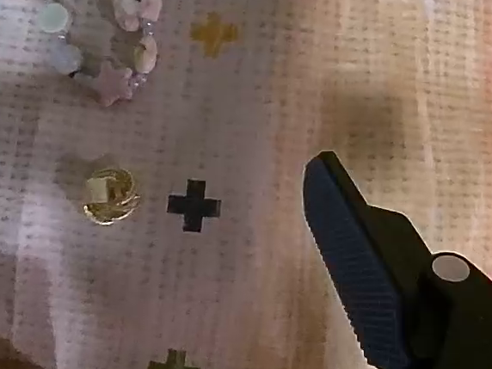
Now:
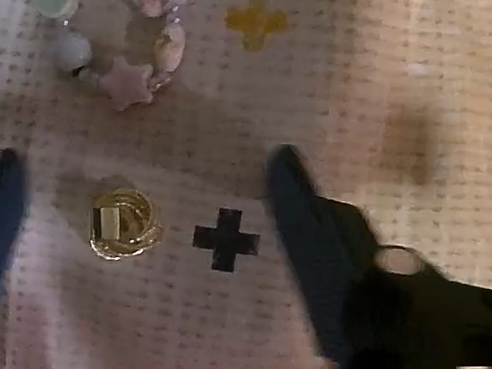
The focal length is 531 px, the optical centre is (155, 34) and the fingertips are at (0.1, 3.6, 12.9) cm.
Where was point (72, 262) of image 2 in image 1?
[70, 230]
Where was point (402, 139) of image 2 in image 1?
[335, 123]
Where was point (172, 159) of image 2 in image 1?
[149, 142]
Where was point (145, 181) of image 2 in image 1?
[128, 160]
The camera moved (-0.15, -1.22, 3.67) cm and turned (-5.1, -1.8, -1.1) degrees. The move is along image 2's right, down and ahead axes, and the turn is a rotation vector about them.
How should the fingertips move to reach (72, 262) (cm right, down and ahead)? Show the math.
Match in image 1: (70, 230)
Lens distortion: significant, but it mostly cancels in the depth
Without the rotation = (70, 230) rotated by (5.1, 1.8, 1.1) degrees = (86, 176)
Disparity in y = 176 - 262 = -86 px
Pixels from centre = 176 - 34 = 142 px
Depth = (focal length * move down - pixels from centre * move ahead) / disparity = (531 * (-1.22) - 142 * 3.67) / (-86) = (-647.82 - 521.14) / (-86) = -1168.96 / (-86) = 13.6 cm
Right of the camera: about -2.3 cm
Down from the camera: about 6.3 cm
From the fingertips = (right, down, depth) - fingertips = (-2.3, 6.3, 13.6) - (0.1, 3.6, 12.9) = (-2.4, 2.7, 0.7) cm
Between the fingers? no
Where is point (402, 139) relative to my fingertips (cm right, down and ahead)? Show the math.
Match in image 1: (335, 123)
Lens distortion: significant, but it mostly cancels in the depth
Without the rotation = (335, 123) rotated by (5.1, 1.8, 1.1) degrees = (350, 79)
Disparity in y = 79 - 139 = -60 px
Pixels from centre = 79 - 34 = 45 px
Depth = (focal length * move down - pixels from centre * move ahead) / disparity = (531 * (-1.22) - 45 * 3.67) / (-60) = (-647.82 - 165.15) / (-60) = -812.97 / (-60) = 13.5 cm
Right of the camera: about 6.8 cm
Down from the camera: about 3.0 cm
From the fingertips = (right, down, depth) - fingertips = (6.8, 3.0, 13.5) - (0.1, 3.6, 12.9) = (6.7, -0.6, 0.6) cm
Between the fingers? no
